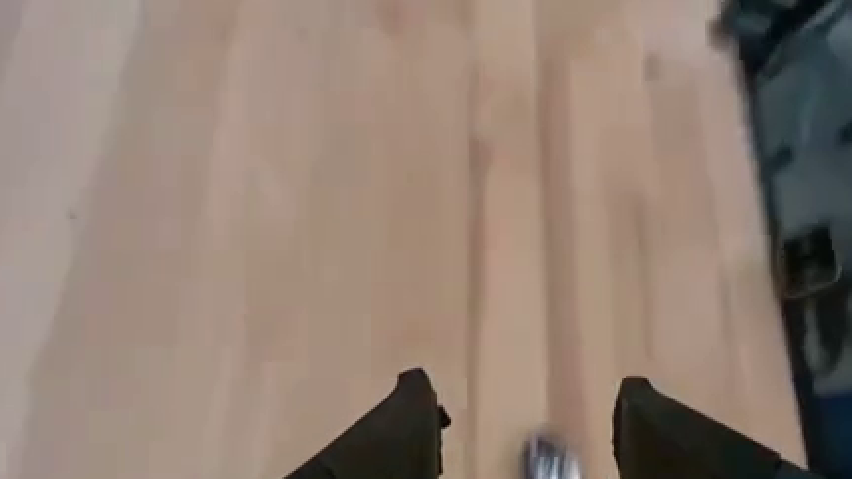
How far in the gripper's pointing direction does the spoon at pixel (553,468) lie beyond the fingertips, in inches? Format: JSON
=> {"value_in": 7.4}
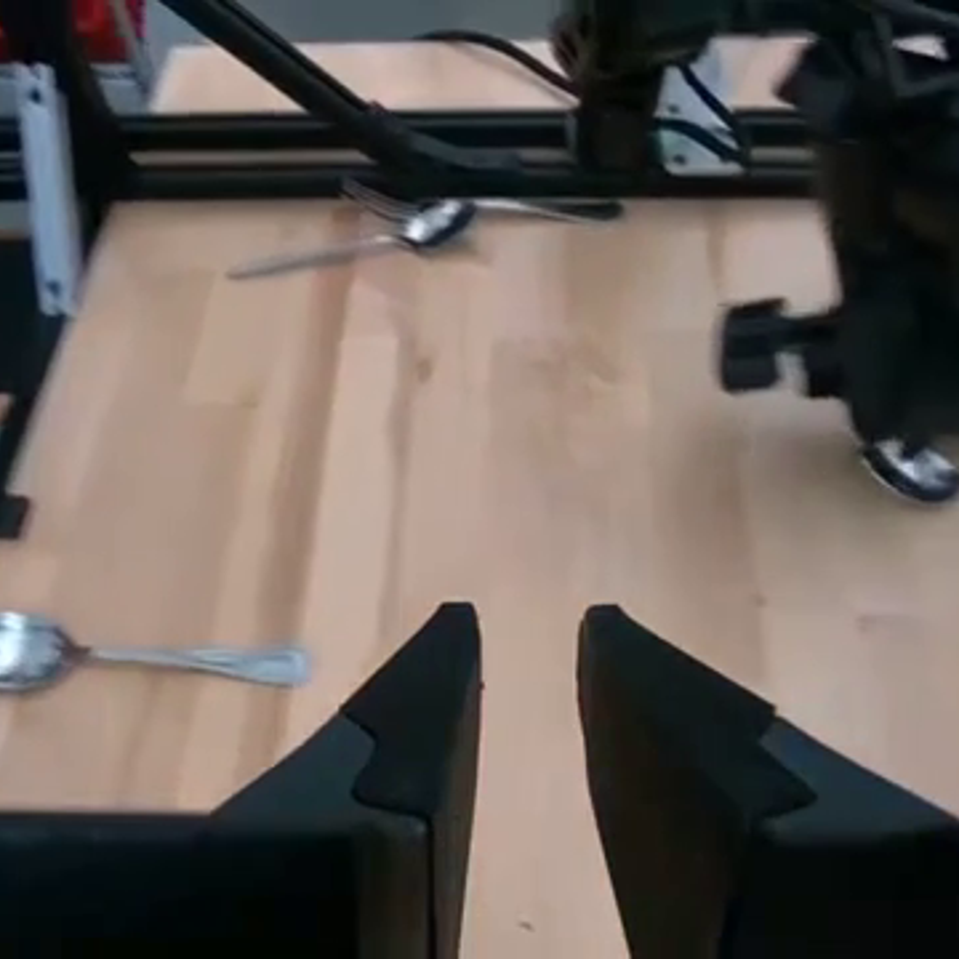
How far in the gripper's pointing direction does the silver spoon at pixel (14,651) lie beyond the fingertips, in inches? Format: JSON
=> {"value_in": 10.8}
